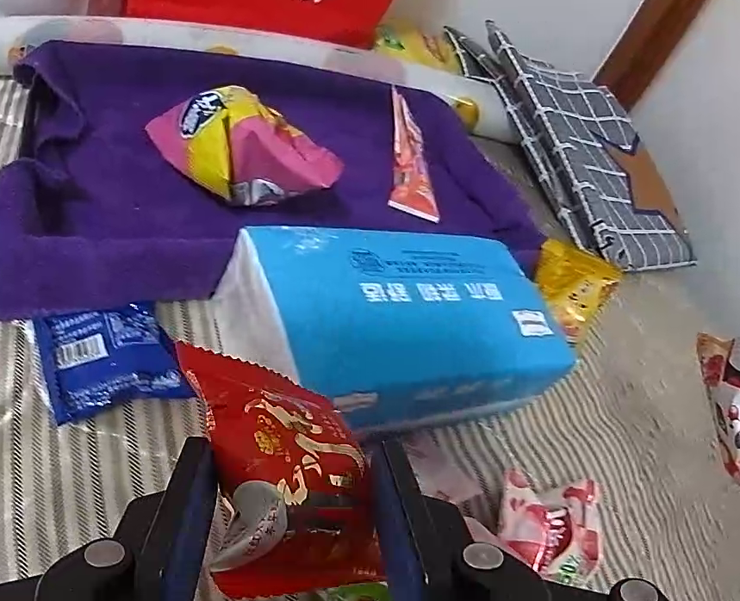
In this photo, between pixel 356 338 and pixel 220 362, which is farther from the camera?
pixel 356 338

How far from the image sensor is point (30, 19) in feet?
0.919

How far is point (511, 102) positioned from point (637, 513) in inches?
16.37

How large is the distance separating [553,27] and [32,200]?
0.695 metres

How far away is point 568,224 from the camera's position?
477 mm

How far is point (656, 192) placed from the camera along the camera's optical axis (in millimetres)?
596

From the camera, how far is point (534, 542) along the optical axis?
21.7 centimetres

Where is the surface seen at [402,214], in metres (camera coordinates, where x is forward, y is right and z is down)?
(0.368, 0.024, -0.060)

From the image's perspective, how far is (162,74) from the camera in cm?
33.9

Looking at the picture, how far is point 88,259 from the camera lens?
19.6 cm

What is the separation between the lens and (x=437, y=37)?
1.916ft

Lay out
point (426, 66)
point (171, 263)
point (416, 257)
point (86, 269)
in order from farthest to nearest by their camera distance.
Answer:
point (426, 66)
point (416, 257)
point (171, 263)
point (86, 269)

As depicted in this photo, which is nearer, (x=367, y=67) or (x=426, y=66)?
(x=367, y=67)

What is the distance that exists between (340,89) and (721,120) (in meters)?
0.569

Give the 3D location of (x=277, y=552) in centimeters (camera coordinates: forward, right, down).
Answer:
(9.6, -1.7, 5.0)

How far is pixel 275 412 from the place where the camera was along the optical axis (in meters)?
0.116

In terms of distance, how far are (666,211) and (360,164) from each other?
0.428 m

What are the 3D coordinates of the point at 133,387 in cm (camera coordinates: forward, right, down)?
(19.0, -9.2, 3.4)

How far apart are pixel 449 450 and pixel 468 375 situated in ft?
0.200

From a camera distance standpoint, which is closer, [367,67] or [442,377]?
[442,377]

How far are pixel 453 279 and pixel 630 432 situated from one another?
7.72 inches

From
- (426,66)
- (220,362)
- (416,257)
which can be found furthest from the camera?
(426,66)

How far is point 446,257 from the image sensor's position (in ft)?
0.831
